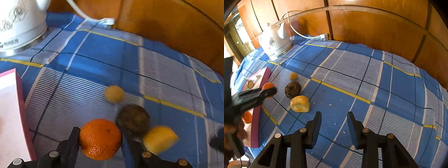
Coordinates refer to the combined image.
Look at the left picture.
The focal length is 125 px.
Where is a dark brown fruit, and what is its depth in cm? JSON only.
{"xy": [132, 120], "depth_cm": 15.0}
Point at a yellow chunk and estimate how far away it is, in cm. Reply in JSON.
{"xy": [159, 140], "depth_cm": 14.2}
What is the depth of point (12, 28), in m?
0.169
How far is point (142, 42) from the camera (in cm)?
29.7
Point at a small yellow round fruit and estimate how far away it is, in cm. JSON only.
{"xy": [114, 94], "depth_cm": 17.3}
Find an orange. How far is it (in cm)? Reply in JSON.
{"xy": [100, 138], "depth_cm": 9.0}
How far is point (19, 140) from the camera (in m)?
0.130
